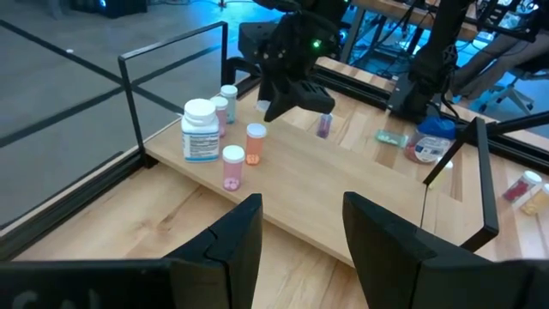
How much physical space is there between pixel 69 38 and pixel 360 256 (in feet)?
10.53

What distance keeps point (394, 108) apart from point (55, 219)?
0.68m

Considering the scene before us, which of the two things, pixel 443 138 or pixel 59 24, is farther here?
pixel 59 24

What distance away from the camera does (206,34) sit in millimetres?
2990

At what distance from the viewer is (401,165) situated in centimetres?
54.5

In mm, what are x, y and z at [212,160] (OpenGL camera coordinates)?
(-94, -4, -404)

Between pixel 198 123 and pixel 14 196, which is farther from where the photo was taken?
pixel 14 196

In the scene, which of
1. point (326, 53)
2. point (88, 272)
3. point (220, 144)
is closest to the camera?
point (88, 272)

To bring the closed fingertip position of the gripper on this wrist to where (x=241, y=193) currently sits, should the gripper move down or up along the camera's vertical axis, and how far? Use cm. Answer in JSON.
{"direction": "down", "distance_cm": 3.0}

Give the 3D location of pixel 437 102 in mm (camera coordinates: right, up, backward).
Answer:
(396, 134, -680)

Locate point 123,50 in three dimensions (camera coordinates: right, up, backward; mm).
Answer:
(-1375, 953, -2456)

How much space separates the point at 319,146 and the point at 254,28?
8.57 inches

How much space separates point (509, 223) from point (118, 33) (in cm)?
322.8

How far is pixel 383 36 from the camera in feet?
9.94

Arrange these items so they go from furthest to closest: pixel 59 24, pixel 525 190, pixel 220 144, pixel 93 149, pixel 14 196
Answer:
pixel 59 24
pixel 93 149
pixel 14 196
pixel 525 190
pixel 220 144

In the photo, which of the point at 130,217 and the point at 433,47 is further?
the point at 433,47

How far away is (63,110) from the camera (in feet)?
5.73

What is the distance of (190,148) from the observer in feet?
1.24

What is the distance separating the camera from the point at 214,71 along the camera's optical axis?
2.42 meters

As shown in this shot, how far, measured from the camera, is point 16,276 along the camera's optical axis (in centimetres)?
3.6

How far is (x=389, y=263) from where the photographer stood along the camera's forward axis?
0.228ft

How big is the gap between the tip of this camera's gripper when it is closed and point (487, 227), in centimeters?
19.2

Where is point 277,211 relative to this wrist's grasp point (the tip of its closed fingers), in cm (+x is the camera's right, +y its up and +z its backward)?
(-1.0, -5.1, -25.1)

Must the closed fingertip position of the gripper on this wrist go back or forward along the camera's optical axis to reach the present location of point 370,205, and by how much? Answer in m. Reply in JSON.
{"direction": "back", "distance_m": 0.019}

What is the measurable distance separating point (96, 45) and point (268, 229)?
9.176 ft

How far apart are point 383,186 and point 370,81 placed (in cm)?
46.5

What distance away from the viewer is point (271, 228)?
1.287 ft
